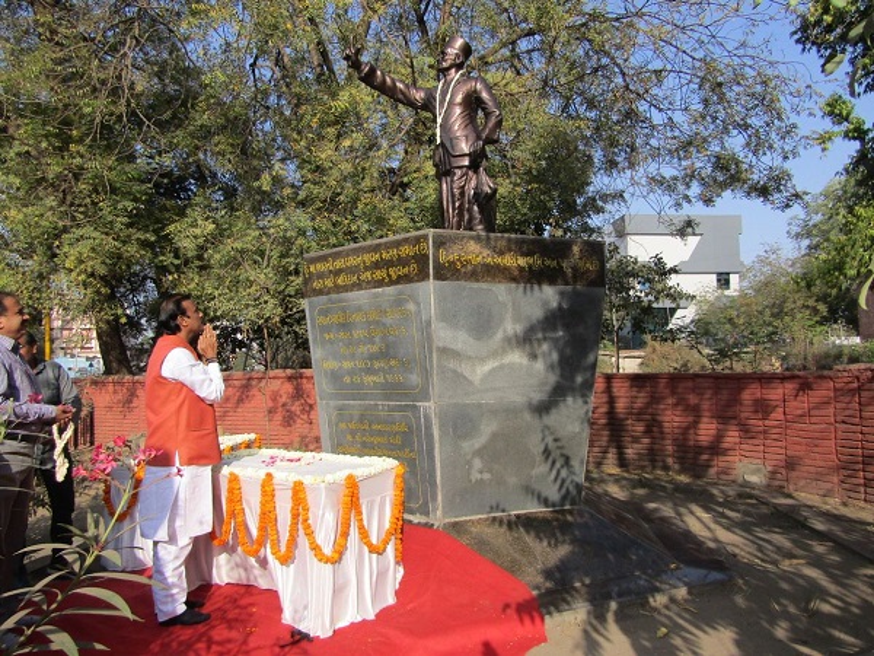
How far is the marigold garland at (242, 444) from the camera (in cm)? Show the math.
Edge pixels: (220, 445), (261, 439)
Physical span ≈ 29.7 cm
Apparent span = √((261 - 220)² + (445 - 439)²) = 41 px
Focal length ≈ 760 px
Depth = focal length × physical span / apparent span = 760 × 29.7 / 41 = 550.5 cm
